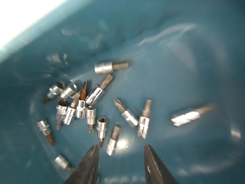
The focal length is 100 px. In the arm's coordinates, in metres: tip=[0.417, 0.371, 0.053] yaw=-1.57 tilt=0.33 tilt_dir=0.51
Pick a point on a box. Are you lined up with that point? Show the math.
Box: at (185, 47)
Going straight down, the gripper lands at: (126, 134)
Error right in the image: about 0.054 m
Error up in the image: about 0.087 m
Image right, in the arm's axes = (cos(yaw), sin(yaw)) = (cos(-1.57), sin(-1.57)) = (0.001, -1.000)
Image up, in the arm's axes = (-sin(yaw), cos(yaw)) = (1.000, 0.001)
Move = error right * image right + error up * image up = 0.054 * (0.001, -1.000) + 0.087 * (1.000, 0.001) = (0.087, -0.054) m
Target = tip + move = (0.417, 0.371) + (0.087, -0.054) = (0.504, 0.317) m
Distance to move = sqrt(0.087^2 + (-0.054)^2) = 0.102 m
Lined up (within 0.02 m)? 0.102 >= 0.02, so no
